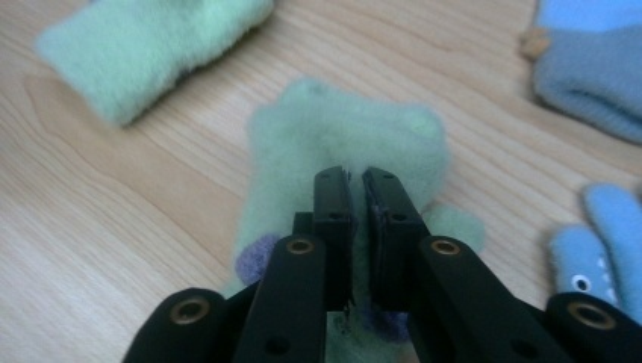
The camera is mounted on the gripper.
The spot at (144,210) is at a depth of 122 millimetres.
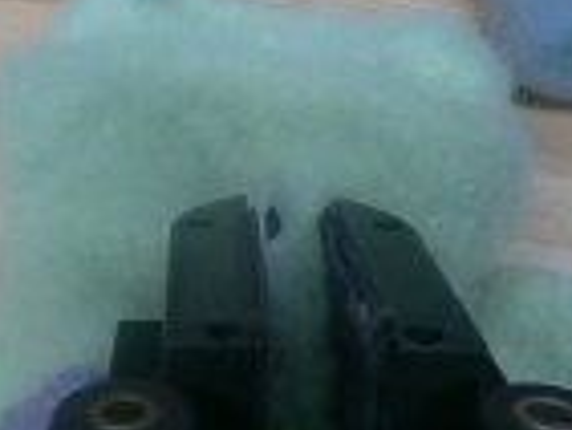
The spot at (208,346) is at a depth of 66 millimetres.
